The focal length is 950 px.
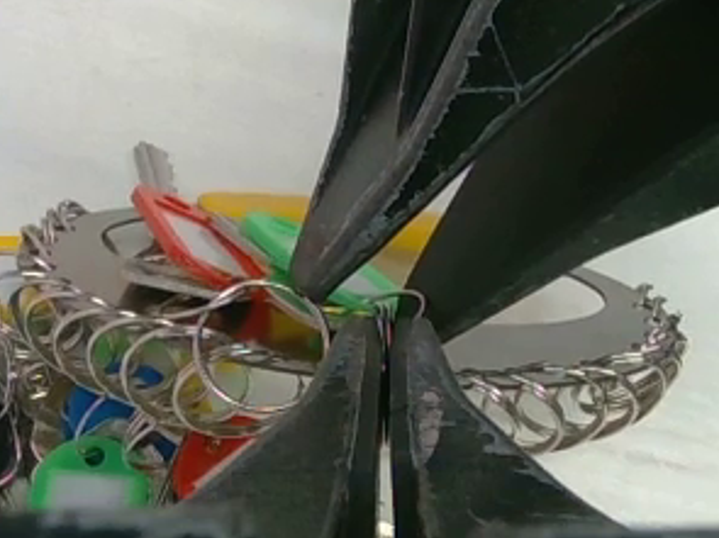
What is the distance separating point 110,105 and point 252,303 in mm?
105

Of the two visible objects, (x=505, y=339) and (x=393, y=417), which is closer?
(x=393, y=417)

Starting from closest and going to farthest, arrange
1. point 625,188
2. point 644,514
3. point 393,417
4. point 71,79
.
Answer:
point 393,417 → point 625,188 → point 644,514 → point 71,79

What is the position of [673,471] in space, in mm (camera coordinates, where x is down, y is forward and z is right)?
(46, 217, 72)

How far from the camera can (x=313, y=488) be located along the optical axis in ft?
0.275

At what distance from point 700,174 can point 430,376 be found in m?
0.045

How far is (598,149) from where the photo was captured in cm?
13.4

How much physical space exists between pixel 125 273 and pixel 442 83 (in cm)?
8.2

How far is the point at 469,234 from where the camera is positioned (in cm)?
15.6

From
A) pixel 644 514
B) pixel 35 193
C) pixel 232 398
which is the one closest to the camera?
pixel 232 398

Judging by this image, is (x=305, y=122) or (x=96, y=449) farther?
(x=305, y=122)

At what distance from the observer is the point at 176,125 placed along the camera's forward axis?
9.90 inches

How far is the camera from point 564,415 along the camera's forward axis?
0.175m

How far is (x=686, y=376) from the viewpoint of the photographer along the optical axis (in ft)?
0.760

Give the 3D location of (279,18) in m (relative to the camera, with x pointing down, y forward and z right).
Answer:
(-0.074, 0.280, -0.024)

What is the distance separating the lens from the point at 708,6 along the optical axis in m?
0.123

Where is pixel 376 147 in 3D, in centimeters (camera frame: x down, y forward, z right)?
(-1.9, 14.5, 0.3)

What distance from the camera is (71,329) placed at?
174 mm

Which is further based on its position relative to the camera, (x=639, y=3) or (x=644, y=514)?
(x=644, y=514)

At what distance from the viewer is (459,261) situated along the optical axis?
0.156 m

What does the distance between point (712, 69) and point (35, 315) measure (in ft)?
0.413

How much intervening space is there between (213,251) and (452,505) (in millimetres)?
107

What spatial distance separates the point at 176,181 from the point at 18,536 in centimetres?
21.2
